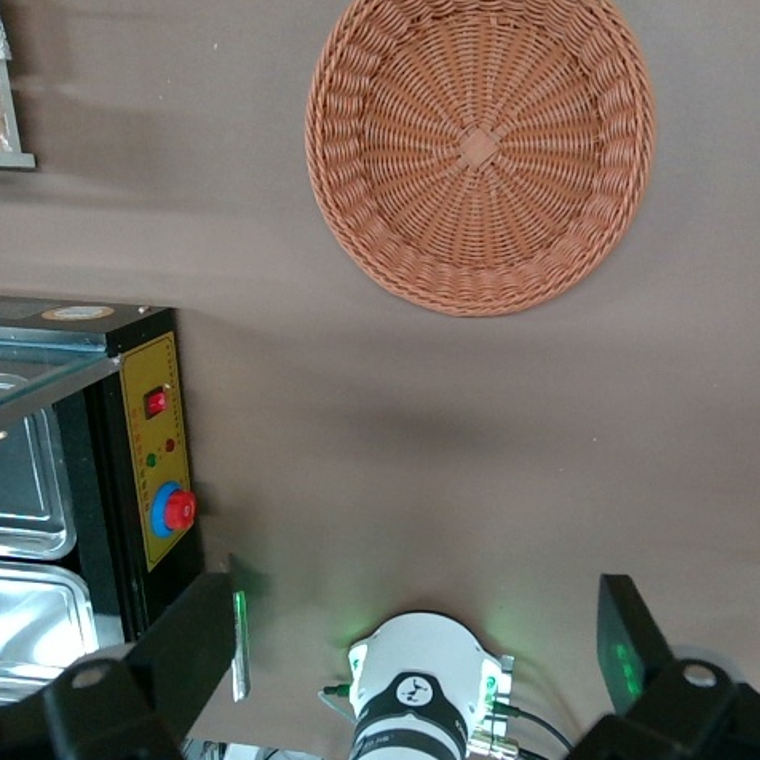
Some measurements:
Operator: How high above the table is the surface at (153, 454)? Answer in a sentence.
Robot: It's 8 cm up.
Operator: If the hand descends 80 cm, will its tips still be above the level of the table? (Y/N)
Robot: N
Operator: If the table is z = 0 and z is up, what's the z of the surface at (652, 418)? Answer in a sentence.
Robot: It's 0 cm up.
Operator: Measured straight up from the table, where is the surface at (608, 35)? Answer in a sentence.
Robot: It's 5 cm up.
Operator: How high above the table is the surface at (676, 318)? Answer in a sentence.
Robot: It's 0 cm up.
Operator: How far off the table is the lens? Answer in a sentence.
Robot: It's 61 cm up.
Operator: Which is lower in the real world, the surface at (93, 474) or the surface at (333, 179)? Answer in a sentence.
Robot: The surface at (333, 179) is lower.
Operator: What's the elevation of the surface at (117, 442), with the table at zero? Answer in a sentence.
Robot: It's 12 cm up.
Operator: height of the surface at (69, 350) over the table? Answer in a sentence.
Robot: It's 12 cm up.
